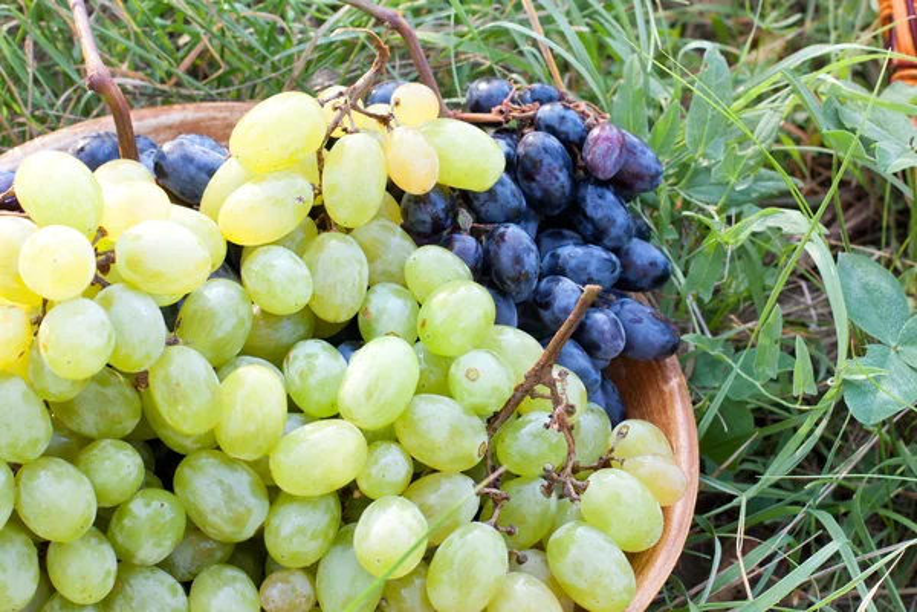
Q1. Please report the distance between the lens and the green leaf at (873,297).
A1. 43.7 cm

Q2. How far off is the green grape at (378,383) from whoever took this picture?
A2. 34.7 cm

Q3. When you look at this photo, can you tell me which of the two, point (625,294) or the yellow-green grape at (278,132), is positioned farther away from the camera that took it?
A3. Point (625,294)

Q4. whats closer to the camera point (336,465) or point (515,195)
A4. Point (336,465)

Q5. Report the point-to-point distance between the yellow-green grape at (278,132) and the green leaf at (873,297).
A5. 18.8 cm

